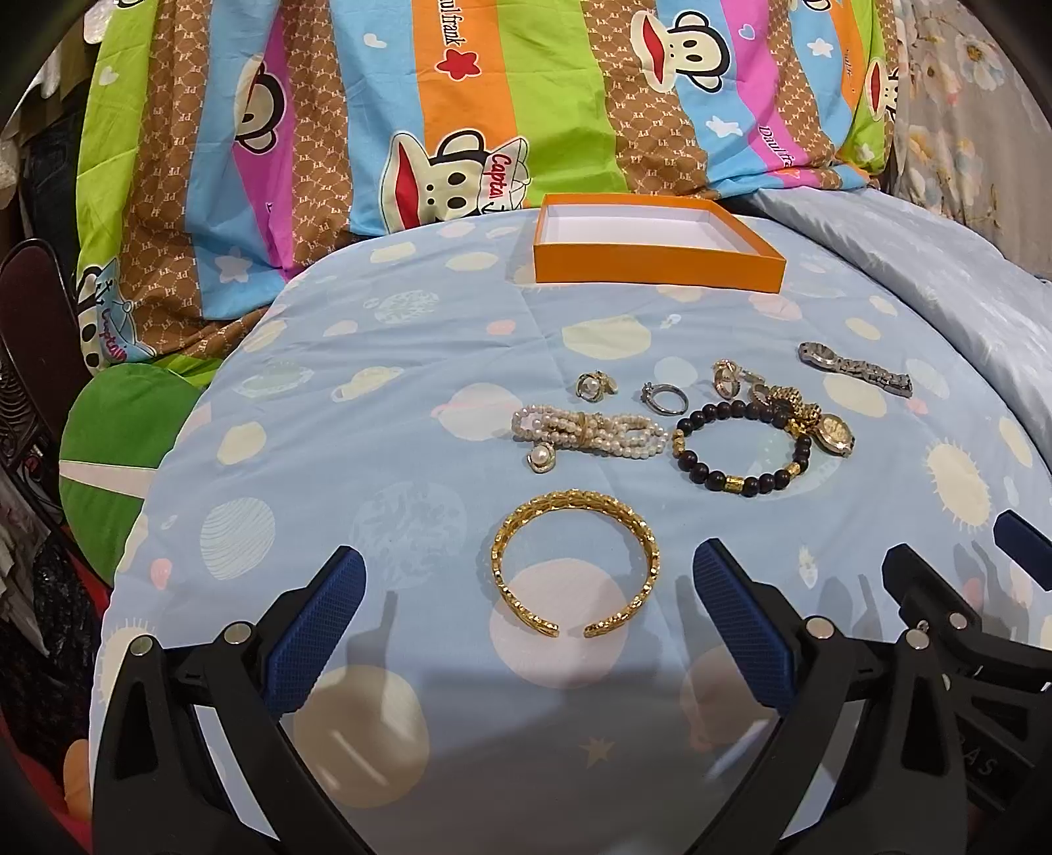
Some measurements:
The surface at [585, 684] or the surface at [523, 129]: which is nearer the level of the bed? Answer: The surface at [585, 684]
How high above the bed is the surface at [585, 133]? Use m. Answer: 0.094 m
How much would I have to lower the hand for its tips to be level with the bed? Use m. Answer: 0.018 m
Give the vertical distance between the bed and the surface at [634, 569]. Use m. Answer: 0.000 m
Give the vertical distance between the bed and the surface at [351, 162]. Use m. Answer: 0.104 m
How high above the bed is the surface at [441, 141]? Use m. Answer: 0.103 m
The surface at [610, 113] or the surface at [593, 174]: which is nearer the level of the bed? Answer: The surface at [593, 174]
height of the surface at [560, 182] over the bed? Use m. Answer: 0.022 m
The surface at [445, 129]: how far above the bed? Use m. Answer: 0.121 m
